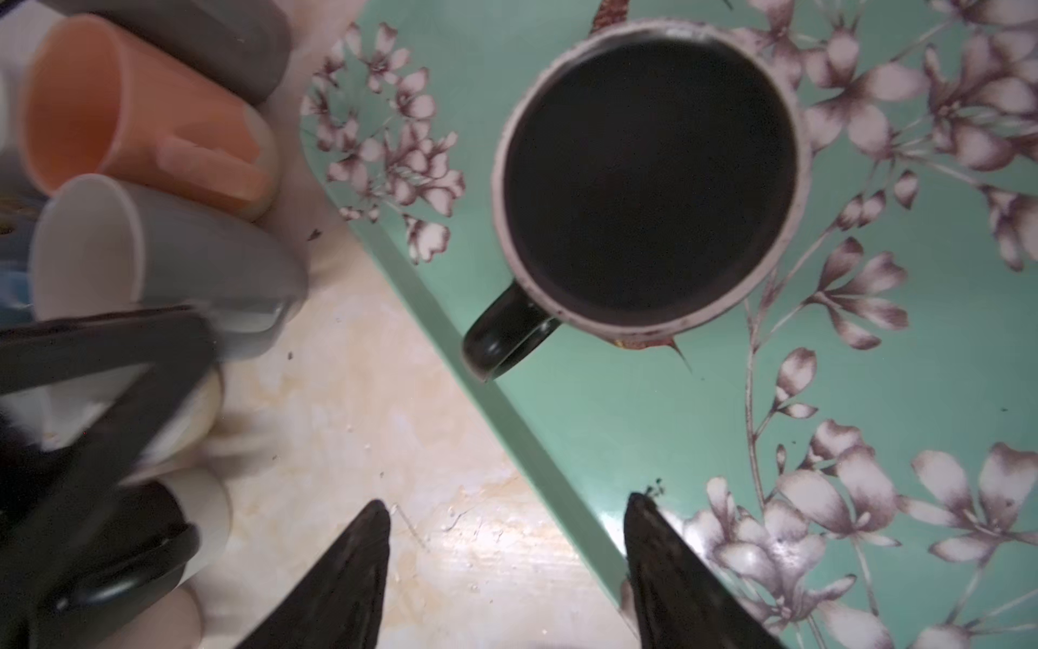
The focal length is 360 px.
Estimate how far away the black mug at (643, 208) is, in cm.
9.3
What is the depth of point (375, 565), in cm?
8.5
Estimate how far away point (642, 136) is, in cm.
10.2
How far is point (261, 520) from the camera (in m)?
0.264
